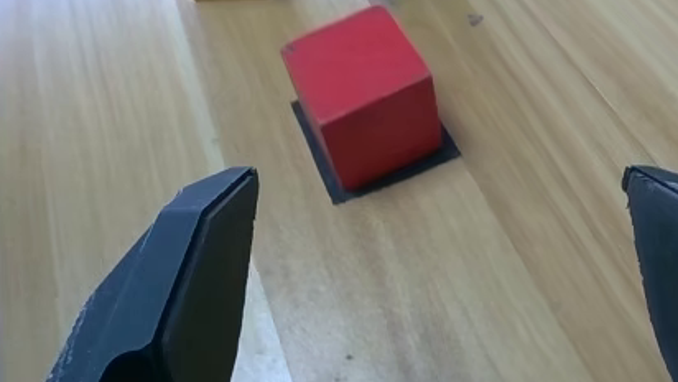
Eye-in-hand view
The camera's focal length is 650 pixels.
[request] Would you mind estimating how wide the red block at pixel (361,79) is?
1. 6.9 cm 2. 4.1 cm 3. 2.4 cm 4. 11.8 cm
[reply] 2
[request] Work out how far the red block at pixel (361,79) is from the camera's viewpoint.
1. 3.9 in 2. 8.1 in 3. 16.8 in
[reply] 2
